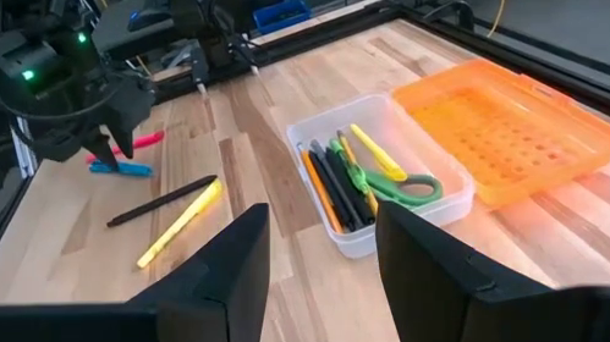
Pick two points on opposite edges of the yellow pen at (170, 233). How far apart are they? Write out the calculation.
Actual size ≈ 13.1 cm
Opposite edges: (138, 266), (220, 184)
Apparent size = √((220 - 138)² + (266 - 184)²) = 116 px
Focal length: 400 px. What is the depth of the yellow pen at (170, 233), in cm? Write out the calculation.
Distance = focal length × actual size / apparent size = 400 × 13.1 / 116 = 45.2 cm
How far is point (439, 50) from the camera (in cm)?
63.1
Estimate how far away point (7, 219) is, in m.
0.562
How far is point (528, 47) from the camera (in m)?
2.251
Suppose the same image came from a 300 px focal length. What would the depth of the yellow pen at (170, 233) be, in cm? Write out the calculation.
Distance = focal length × actual size / apparent size = 300 × 13.1 / 116 = 33.9 cm
